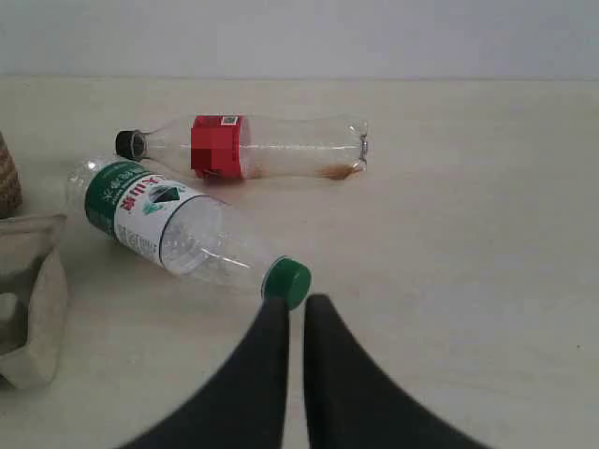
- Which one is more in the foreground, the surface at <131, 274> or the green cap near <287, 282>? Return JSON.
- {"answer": "green cap near <287, 282>"}
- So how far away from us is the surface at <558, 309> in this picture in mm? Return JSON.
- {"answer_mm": 326}
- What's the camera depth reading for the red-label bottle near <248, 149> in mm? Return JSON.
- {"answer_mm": 438}
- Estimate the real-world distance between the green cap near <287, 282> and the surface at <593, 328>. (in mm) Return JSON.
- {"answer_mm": 208}
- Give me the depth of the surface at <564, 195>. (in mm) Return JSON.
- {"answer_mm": 427}
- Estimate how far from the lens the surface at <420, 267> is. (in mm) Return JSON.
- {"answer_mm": 361}
